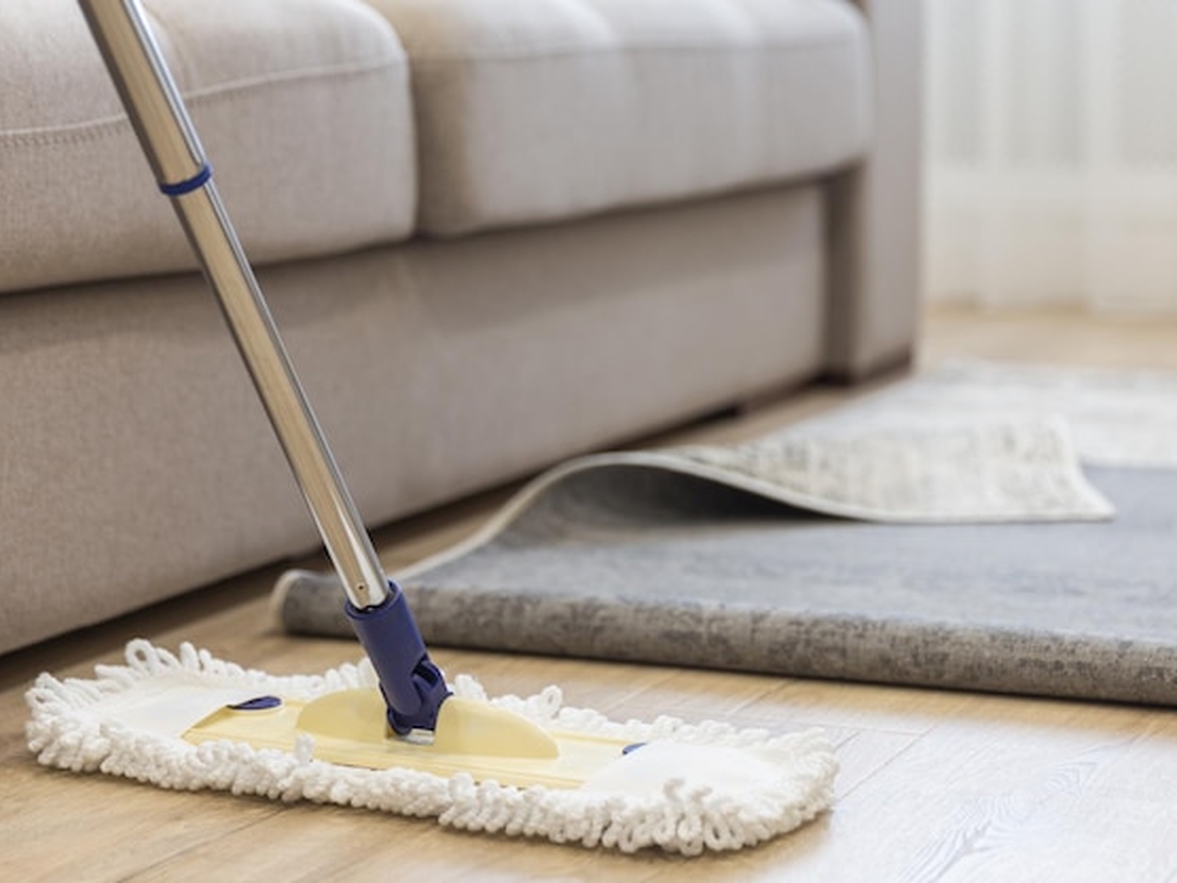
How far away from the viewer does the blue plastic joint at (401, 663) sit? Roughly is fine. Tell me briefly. From the lens, the blue plastic joint at (401, 663) is about 169 centimetres away.
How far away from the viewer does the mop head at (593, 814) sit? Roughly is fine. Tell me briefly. From the lens, the mop head at (593, 814) is about 162 centimetres away.
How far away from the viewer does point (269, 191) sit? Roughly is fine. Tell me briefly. From the lens, point (269, 191) is about 213 centimetres away.
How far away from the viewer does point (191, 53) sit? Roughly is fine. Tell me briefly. From the lens, point (191, 53) is about 205 centimetres away.
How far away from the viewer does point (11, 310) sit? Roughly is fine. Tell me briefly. From the lens, point (11, 310) is about 195 centimetres away.
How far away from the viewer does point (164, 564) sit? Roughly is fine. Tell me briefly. From the lens, point (164, 564) is about 210 centimetres away.
